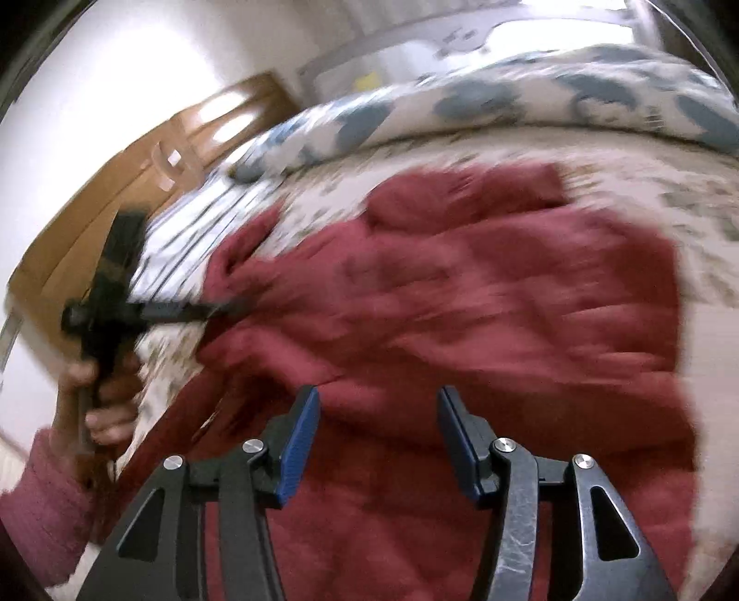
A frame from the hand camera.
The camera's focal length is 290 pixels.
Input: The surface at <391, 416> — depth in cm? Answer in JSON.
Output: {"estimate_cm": 15.6}
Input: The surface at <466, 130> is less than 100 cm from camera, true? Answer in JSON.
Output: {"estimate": true}
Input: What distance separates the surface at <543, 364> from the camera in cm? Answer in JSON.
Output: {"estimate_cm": 12.7}
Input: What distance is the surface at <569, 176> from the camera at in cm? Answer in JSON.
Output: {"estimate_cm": 32.3}
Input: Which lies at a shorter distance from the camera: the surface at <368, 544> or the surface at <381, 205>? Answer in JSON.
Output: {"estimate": "surface at <368, 544>"}
